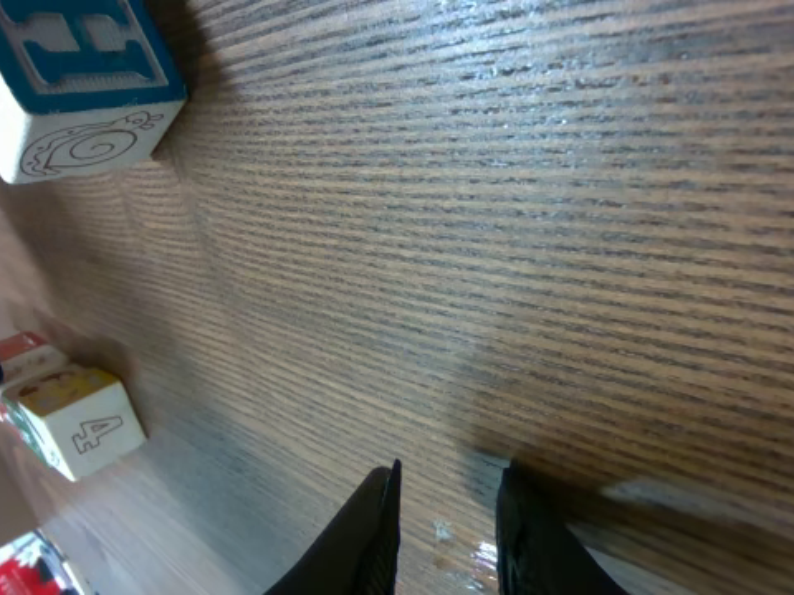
1. how far r the fingers from the blue-faced cube
Give it in cm.
10.1 cm.
